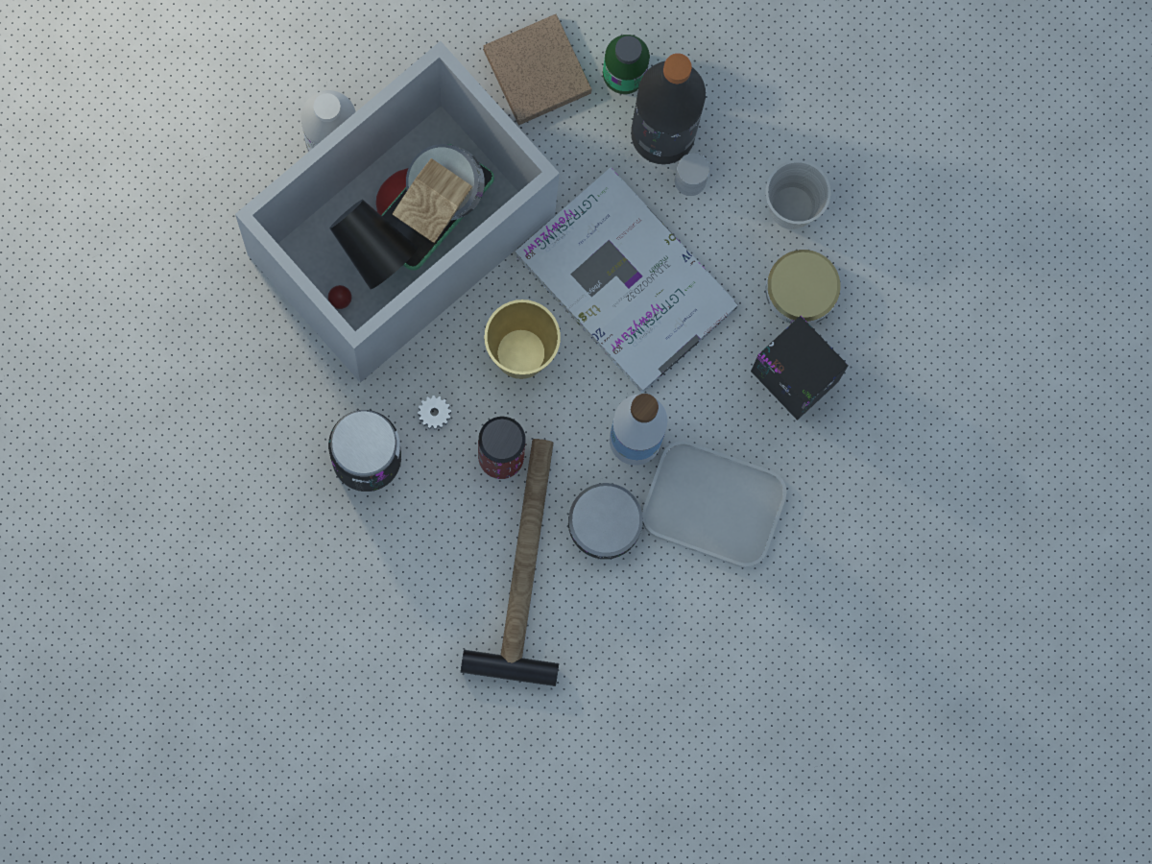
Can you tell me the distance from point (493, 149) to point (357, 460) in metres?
0.400

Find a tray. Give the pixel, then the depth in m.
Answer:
[714,504], 4.075 m

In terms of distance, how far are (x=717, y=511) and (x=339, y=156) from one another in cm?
59.7

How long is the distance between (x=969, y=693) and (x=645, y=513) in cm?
42.5

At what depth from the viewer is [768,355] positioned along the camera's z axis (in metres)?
3.993

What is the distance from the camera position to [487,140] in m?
4.053

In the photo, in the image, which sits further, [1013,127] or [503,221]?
[1013,127]

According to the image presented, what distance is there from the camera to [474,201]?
156.94 inches

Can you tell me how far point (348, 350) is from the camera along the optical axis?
3934 millimetres

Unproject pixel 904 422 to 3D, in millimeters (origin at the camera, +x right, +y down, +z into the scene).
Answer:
(382, -11, 4099)

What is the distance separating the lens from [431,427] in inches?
160.68

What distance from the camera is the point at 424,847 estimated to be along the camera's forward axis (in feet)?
13.144

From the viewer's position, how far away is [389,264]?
3.931m

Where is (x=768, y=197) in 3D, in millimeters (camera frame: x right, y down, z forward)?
(221, -269, 4054)

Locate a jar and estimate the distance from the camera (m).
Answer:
[365,450], 3.957 m

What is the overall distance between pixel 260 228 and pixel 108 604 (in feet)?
1.589

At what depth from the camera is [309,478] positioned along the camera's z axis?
4.069m
